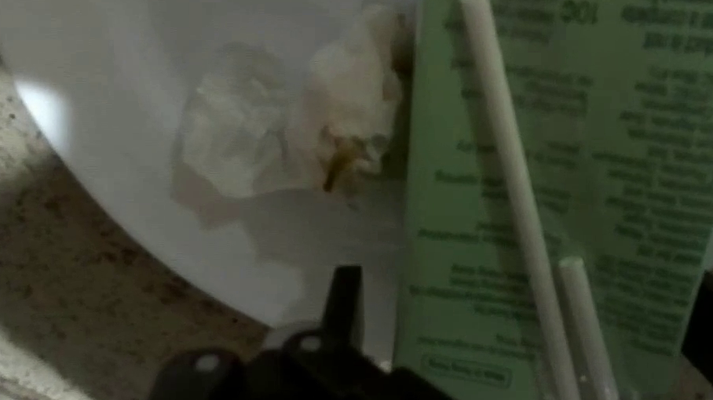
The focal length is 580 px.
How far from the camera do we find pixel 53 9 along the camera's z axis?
16.7 cm

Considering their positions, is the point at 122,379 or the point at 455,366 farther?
the point at 122,379

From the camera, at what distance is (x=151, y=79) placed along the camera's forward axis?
0.173m

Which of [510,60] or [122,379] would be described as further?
[122,379]

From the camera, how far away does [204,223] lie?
0.181 meters

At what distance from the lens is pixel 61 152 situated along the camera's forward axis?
7.08 inches

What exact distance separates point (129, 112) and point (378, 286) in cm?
8.8

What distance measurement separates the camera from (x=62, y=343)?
25.1cm

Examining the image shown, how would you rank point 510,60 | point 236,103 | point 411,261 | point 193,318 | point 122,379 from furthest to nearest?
point 122,379 > point 193,318 > point 236,103 > point 411,261 > point 510,60

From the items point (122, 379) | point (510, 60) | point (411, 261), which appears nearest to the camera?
point (510, 60)

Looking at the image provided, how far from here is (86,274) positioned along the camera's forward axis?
0.756 ft

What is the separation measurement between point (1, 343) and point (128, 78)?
157 mm

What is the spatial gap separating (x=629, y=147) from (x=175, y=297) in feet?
0.573

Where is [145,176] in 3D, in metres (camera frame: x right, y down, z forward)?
(-0.063, -0.007, 0.180)

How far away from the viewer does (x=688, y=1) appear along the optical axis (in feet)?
0.307

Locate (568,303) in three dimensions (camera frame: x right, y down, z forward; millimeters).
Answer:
(46, 23, 120)

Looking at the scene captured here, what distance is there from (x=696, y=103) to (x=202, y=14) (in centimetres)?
12.6

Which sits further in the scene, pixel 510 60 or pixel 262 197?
pixel 262 197

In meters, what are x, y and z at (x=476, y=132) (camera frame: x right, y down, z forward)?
(0.024, -0.013, 0.115)

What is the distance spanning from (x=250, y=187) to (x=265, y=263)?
0.025m

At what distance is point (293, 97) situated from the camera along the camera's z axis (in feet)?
0.542

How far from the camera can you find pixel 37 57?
0.172 m

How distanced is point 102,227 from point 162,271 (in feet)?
0.086
